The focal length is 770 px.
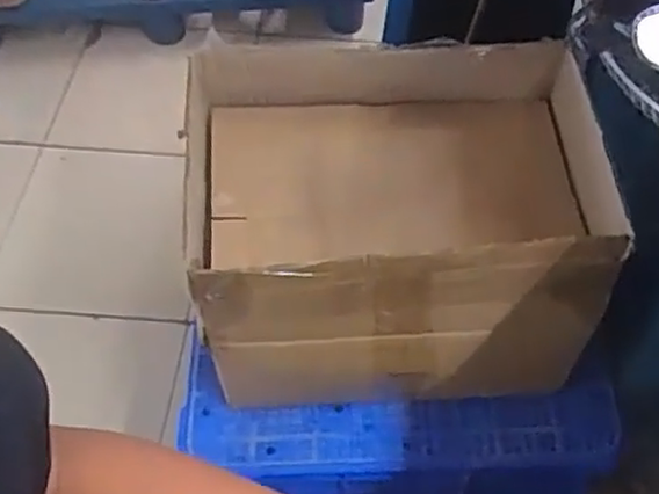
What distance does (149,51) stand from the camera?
6.013 feet

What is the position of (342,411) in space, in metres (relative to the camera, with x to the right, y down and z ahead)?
(0.018, 0.215, 1.007)

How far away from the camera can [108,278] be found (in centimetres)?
171.9

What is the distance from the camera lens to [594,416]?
929 mm

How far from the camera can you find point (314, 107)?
0.954 m

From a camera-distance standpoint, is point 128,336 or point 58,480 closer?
point 58,480

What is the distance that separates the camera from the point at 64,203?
1.723 meters

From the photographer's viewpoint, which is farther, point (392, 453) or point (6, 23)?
point (6, 23)

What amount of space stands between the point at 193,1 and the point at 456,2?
88.9cm

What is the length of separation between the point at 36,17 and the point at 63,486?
5.516 feet

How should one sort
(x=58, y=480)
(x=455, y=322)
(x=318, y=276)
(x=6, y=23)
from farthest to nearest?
(x=6, y=23), (x=455, y=322), (x=318, y=276), (x=58, y=480)

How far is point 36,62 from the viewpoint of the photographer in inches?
72.13

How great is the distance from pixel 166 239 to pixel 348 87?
0.853m

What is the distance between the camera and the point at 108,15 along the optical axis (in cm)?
179.8

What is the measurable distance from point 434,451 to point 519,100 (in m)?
0.459

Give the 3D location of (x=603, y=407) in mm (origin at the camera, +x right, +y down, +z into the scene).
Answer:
(339, 198, 929)

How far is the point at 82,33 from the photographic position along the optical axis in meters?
1.863

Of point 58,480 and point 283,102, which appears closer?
point 58,480

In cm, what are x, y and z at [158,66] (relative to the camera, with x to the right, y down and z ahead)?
(-38.4, -40.7, 178.5)

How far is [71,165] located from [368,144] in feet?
3.249

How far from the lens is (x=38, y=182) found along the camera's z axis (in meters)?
1.724

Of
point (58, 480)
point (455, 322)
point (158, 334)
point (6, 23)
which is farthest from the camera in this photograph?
point (6, 23)

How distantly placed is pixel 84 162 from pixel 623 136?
1.208m
